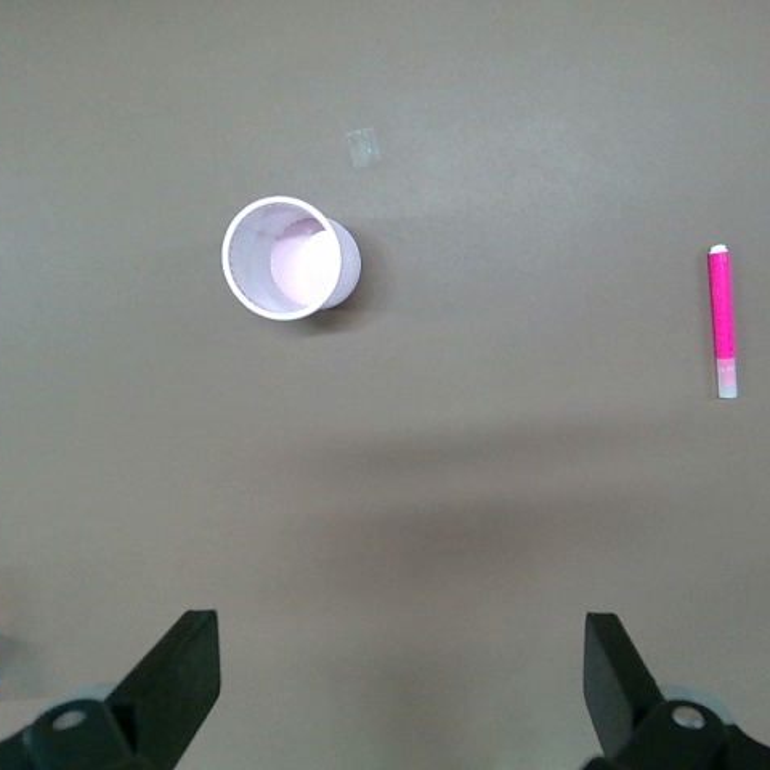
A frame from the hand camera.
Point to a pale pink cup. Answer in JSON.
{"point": [289, 259]}

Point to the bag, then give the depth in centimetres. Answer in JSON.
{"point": null, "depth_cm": null}

